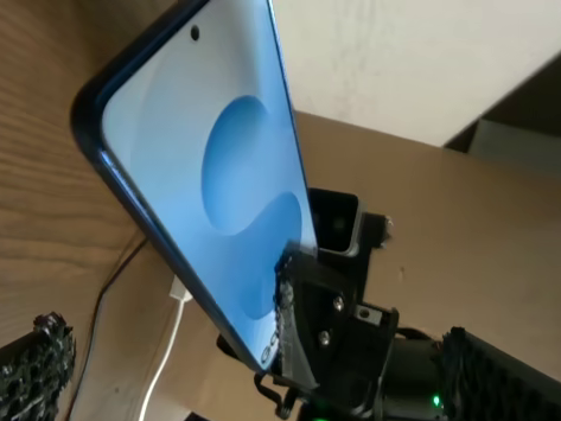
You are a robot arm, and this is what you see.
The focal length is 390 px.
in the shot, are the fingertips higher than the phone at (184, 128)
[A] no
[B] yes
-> A
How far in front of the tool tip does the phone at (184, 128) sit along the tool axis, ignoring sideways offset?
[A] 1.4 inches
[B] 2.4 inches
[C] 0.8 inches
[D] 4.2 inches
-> C
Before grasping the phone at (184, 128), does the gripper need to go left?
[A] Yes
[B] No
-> A
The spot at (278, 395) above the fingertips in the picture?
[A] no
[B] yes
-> A
